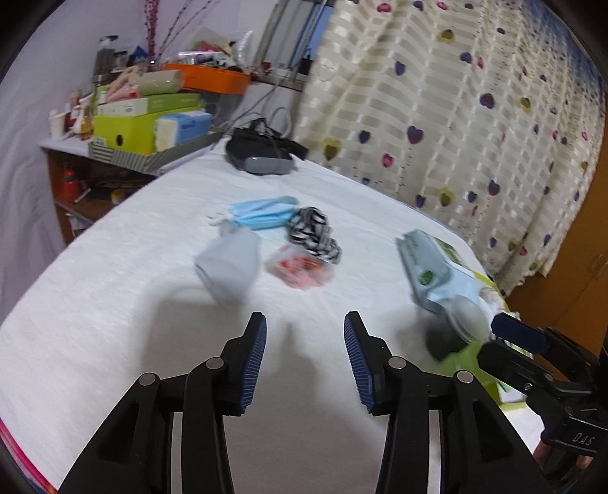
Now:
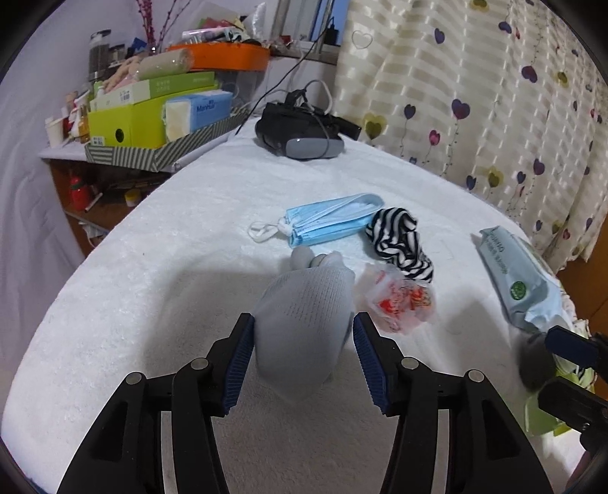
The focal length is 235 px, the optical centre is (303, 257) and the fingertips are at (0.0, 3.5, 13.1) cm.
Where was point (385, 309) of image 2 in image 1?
[285, 267]
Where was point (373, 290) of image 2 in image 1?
[278, 255]
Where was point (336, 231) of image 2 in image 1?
[264, 221]
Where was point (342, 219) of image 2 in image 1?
[268, 212]
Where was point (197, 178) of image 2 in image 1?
[176, 181]
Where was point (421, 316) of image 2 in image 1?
[316, 278]
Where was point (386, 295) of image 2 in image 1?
[287, 259]
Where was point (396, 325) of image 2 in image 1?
[292, 279]
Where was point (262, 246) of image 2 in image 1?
[213, 227]
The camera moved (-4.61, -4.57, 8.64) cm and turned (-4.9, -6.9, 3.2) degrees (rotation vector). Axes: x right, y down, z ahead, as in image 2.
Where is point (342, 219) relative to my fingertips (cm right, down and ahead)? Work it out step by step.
In image 1: (268, 212)
Lens distortion: small
Without the rotation = (268, 212) rotated by (4.9, 6.9, -3.2) degrees = (293, 193)
Shift in x = 293 - 342 = -49 px
Pixels from centre = 293 - 303 = -10 px
Depth = (focal length · move right - pixels from centre · move ahead) / shift = (235 · (-4.61) - (-10) · 8.64) / (-49) = (-1083.35 - (-86.4)) / (-49) = -996.95 / (-49) = 20.3 cm
Right of the camera = (x - centre x) · depth / focal length = (342 - 303) · 20.3 / 235 = 3.4 cm
Down from the camera = (y - centre y) · depth / focal length = (219 - 257) · 20.3 / 235 = -3.3 cm
Offset = (right, down, depth) - fingertips = (3.4, -3.3, 20.3) - (0.0, 3.5, 13.1) = (3.4, -6.8, 7.2) cm
Is that point where the fingertips would close? no
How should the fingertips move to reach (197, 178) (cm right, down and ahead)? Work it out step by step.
In image 1: (176, 181)
Lens distortion: too large to triangulate
Depth by eye ≈ 25.3 cm
Right of the camera ≈ -12.9 cm
Down from the camera ≈ -9.7 cm
Offset = (right, down, depth) - fingertips = (-12.9, -9.7, 25.3) - (0.0, 3.5, 13.1) = (-12.9, -13.2, 12.2) cm
Is that point where the fingertips would close? no
